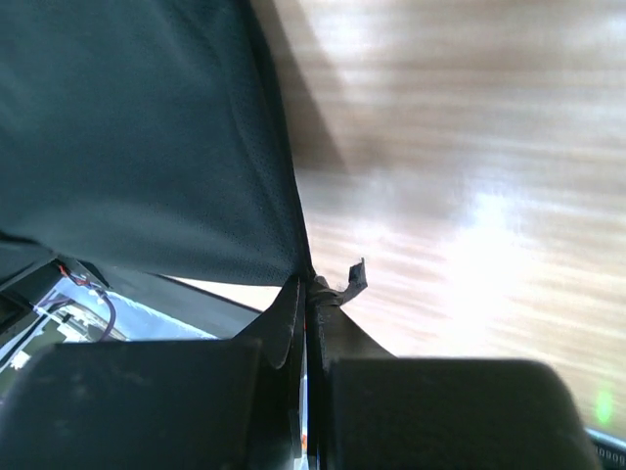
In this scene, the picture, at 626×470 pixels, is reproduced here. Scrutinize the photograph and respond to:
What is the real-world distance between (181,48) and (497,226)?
0.399ft

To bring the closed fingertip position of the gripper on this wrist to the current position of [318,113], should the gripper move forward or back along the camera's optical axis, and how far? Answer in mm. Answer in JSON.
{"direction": "back", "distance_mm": 19}

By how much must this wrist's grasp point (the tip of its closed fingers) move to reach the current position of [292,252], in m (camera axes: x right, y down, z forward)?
(-0.006, -0.011, 0.002)

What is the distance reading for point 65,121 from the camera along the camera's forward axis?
17.4 cm

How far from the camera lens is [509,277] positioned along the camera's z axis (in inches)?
5.92

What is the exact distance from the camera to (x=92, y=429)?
0.098ft

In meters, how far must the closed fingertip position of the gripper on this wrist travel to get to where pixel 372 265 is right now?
0.051

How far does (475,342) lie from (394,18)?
16.5cm

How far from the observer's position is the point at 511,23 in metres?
0.085

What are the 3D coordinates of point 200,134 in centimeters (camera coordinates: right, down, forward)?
(-4.4, -3.8, 14.6)

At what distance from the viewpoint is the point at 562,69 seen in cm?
8.8

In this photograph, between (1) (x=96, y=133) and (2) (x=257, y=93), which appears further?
(1) (x=96, y=133)

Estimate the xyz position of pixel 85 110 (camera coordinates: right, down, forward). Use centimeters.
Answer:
(-9.9, -5.4, 16.4)

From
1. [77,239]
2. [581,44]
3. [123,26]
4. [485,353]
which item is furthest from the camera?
[77,239]

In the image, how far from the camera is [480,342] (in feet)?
0.648

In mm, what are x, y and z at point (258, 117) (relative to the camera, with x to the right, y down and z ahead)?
(-19, -39, 127)

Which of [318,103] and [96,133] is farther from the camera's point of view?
[96,133]

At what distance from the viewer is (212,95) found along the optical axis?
0.430 ft

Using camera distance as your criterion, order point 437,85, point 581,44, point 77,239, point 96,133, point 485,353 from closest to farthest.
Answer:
1. point 485,353
2. point 581,44
3. point 437,85
4. point 96,133
5. point 77,239

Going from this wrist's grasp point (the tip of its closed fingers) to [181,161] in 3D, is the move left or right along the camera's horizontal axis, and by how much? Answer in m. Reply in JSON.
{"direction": "left", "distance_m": 0.053}

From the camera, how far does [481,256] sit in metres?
0.148

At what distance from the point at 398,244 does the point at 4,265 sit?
25.5 cm

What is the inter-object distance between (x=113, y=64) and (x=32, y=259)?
0.183 meters

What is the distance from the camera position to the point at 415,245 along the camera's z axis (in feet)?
0.531

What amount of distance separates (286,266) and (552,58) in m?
0.113

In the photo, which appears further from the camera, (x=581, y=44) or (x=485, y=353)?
(x=581, y=44)

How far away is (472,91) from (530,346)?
0.441 ft
